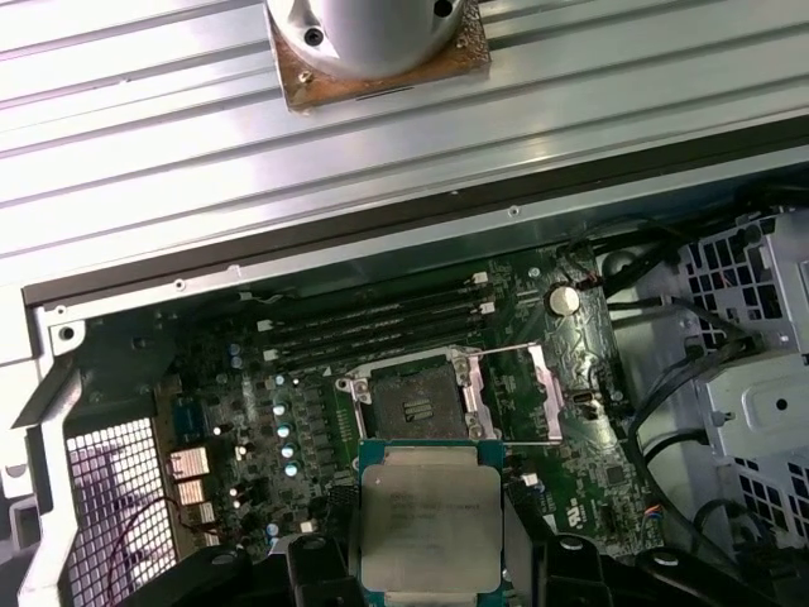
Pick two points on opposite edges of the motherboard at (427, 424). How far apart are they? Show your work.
True size ≈ 29.9 cm
Endpoints: (172, 464), (623, 395)
Size in pixels = √((623 - 172)² + (464 - 395)²) = 456 px
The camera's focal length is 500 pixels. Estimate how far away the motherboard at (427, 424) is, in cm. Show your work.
Distance from the camera = focal length × true size / size in pixels = 500 × 29.9 / 456 = 32.8 cm
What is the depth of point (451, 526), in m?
0.15
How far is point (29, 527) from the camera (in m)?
0.33
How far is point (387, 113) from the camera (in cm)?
38.0
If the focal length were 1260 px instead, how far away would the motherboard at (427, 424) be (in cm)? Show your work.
Distance from the camera = focal length × true size / size in pixels = 1260 × 29.9 / 456 = 82.6 cm
